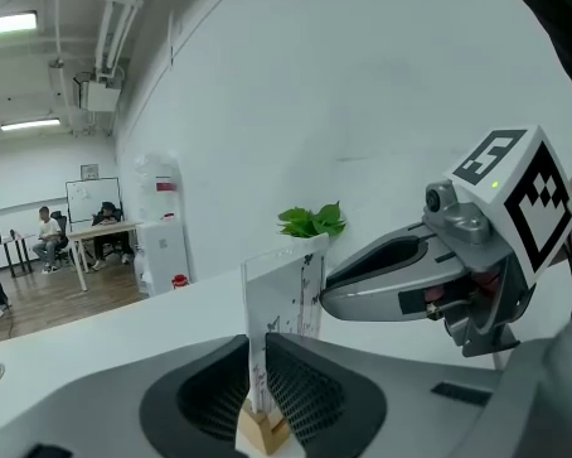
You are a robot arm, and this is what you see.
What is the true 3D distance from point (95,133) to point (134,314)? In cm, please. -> around 520.9 cm
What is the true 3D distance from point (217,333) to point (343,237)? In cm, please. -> around 41.2 cm
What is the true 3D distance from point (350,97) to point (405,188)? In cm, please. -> around 28.2 cm
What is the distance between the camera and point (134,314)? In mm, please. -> around 284 mm
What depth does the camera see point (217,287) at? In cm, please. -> around 44.0 cm
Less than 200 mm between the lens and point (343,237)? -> nope
